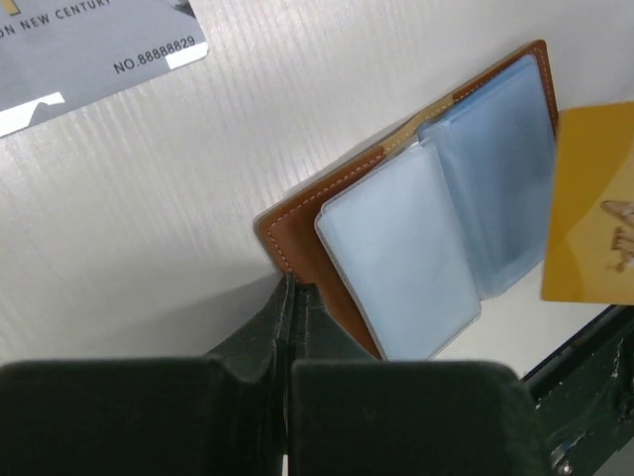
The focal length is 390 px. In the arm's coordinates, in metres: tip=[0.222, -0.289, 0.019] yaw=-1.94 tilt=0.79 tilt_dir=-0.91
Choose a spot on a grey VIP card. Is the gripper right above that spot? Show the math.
Grey VIP card: pixel (71, 54)
Where the gripper would land: (297, 287)
Offset right in the image ≈ -0.067 m
Offset up in the image ≈ 0.078 m
Image right, in the arm's axes = (cos(yaw), sin(yaw)) = (cos(-1.94), sin(-1.94)) = (-0.361, -0.933)
Image up, in the arm's axes = (-sin(yaw), cos(yaw)) = (0.933, -0.361)
Move = offset right × image right + offset up × image up = -0.067 × (-0.361, -0.933) + 0.078 × (0.933, -0.361) = (0.097, 0.034) m
Target = tip + move = (0.222, -0.289) + (0.097, 0.034) = (0.319, -0.255) m
Distance to move = √(0.097² + 0.034²) = 0.103 m
Lined up (within 0.02 m)? 0.103 ≥ 0.02, so no
